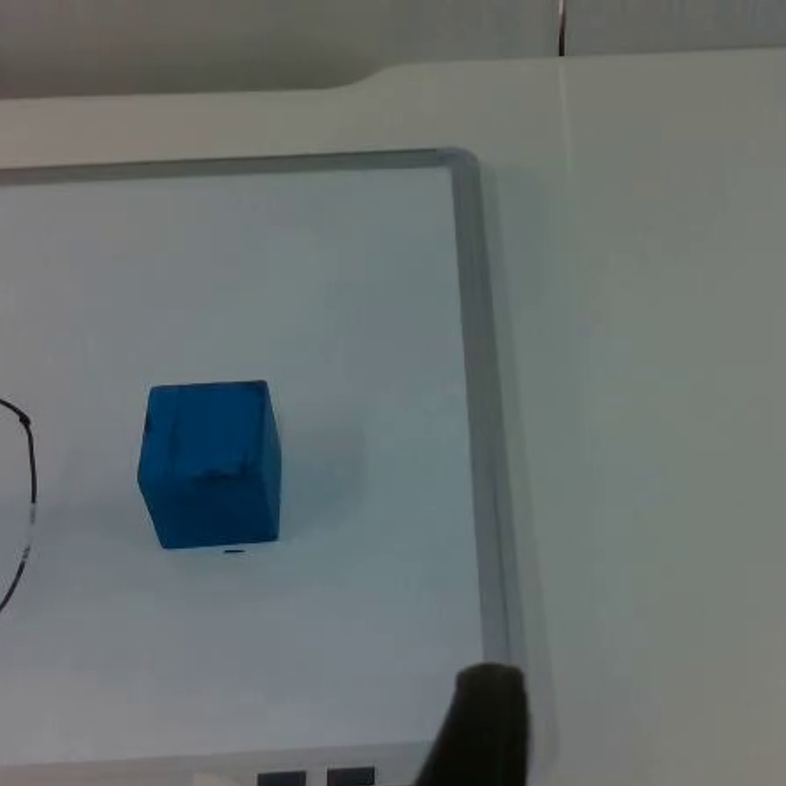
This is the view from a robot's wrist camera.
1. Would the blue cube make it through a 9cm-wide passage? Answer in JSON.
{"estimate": true}
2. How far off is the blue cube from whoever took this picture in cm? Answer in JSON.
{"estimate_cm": 41.6}
